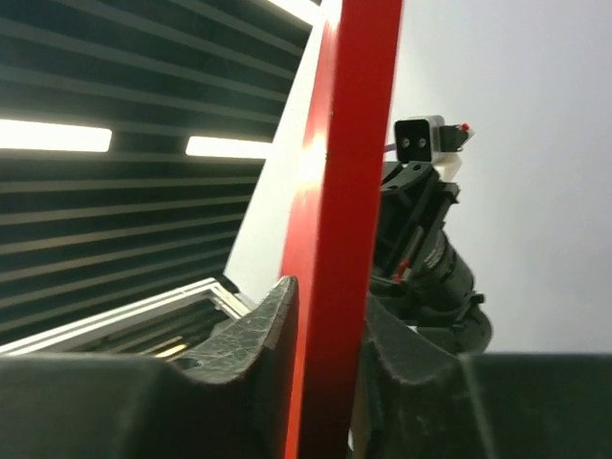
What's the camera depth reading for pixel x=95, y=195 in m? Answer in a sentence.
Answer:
Pixel x=95, y=195 has a depth from the camera of 2.27 m.
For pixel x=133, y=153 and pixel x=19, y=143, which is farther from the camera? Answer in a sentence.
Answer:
Comparing how far pixel x=133, y=153 and pixel x=19, y=143 are from the camera, the farther is pixel x=133, y=153.
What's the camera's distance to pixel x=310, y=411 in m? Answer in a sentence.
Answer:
The camera sees pixel x=310, y=411 at a depth of 0.09 m.
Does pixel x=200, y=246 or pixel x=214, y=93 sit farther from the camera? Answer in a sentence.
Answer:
Between pixel x=200, y=246 and pixel x=214, y=93, the object deeper in the scene is pixel x=200, y=246.
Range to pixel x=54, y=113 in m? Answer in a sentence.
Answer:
Pixel x=54, y=113 is at a depth of 1.88 m.
